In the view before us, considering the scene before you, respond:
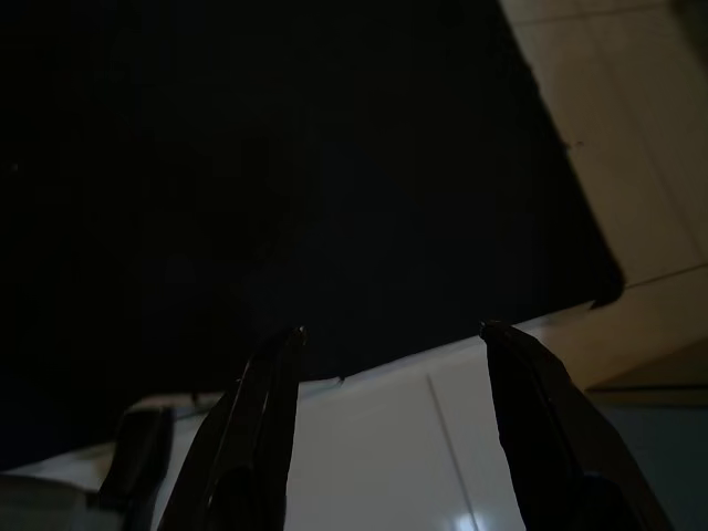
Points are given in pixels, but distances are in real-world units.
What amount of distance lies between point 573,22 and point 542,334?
0.700 m

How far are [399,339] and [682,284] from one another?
557 mm

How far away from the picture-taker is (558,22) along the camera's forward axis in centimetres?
96.8

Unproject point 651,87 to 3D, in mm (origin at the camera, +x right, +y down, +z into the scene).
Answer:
(628, -365, 947)

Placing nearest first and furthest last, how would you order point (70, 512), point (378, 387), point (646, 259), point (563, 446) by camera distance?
point (563, 446) < point (70, 512) < point (378, 387) < point (646, 259)

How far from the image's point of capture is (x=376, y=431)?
65.3 cm

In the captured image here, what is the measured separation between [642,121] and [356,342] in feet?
2.466

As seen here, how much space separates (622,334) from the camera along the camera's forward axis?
787 millimetres

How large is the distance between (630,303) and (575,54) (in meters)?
0.533

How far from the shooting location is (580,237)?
82.1cm

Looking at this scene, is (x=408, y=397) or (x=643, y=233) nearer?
(x=408, y=397)

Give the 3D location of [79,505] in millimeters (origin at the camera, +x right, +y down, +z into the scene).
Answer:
(-278, 247, 452)

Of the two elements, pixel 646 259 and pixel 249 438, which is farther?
pixel 646 259

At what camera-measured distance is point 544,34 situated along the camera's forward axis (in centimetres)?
95.0

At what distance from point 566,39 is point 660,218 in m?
0.426

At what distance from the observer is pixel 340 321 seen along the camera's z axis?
69.9 centimetres

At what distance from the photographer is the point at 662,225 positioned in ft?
2.802

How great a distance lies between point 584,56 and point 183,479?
1.121 meters

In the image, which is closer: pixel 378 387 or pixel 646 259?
pixel 378 387

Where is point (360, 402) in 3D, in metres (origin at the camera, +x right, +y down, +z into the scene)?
(0.008, 0.210, 0.663)

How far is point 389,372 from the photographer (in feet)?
2.238

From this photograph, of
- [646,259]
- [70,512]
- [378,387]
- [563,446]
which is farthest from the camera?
[646,259]

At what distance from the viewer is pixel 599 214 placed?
84.4cm
